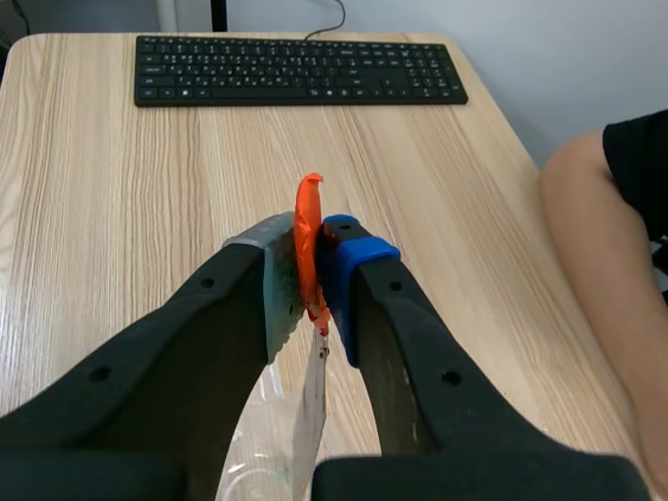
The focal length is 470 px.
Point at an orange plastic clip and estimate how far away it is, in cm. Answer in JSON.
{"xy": [307, 226], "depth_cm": 11.6}
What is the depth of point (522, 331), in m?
0.436
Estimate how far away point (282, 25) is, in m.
0.846
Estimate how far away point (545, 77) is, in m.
0.685
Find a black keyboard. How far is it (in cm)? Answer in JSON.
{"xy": [188, 70], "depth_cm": 54.6}
